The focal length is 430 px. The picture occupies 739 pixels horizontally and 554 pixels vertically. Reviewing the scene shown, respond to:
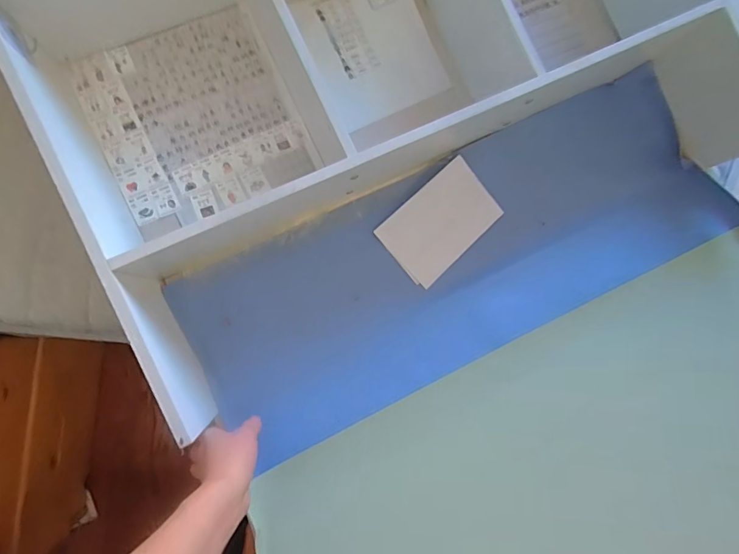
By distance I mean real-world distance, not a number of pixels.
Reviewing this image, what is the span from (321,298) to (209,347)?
0.154 metres

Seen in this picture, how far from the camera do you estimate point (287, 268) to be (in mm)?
566

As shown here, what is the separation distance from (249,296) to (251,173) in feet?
0.545

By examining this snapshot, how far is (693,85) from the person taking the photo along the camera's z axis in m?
0.591

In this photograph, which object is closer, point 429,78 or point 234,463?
point 234,463

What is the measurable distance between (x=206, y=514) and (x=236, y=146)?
1.445 feet

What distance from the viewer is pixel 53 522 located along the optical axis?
78.1cm

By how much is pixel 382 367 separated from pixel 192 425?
0.245m

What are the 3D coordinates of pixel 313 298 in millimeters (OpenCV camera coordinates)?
(-74, 29, 569)

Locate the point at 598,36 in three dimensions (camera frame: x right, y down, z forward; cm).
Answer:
(33.4, -35.0, 62.6)

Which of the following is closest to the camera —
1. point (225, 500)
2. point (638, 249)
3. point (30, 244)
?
point (225, 500)

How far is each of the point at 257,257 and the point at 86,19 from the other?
0.365m

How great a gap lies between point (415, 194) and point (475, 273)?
14.0 cm

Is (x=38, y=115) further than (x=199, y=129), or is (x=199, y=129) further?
(x=199, y=129)

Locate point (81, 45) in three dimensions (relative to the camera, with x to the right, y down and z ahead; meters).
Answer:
(-0.371, -0.298, 0.552)

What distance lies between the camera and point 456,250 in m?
0.605

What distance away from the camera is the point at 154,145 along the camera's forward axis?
22.26 inches

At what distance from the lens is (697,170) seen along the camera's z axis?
0.640m

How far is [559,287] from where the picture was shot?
2.031 ft

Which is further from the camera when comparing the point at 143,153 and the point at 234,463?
the point at 143,153

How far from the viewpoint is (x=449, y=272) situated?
60.5cm

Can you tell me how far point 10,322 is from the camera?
52.1cm

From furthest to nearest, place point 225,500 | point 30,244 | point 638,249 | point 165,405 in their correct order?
point 638,249, point 30,244, point 165,405, point 225,500
